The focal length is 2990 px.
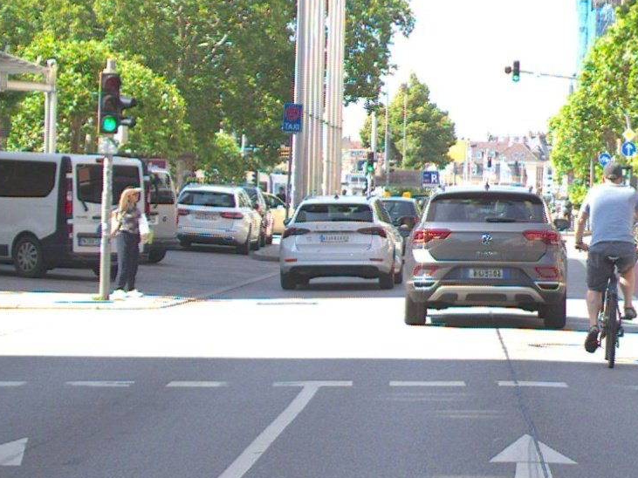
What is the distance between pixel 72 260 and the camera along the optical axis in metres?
46.7

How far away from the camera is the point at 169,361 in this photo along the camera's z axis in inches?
1024

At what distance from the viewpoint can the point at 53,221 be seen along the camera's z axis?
4680 centimetres

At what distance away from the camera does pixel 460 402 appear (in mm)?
21197

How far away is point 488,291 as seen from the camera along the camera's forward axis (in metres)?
31.7

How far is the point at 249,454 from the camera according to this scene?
56.3 feet

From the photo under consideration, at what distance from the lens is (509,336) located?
30003 mm

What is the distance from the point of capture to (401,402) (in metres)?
21.2

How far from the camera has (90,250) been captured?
4651cm
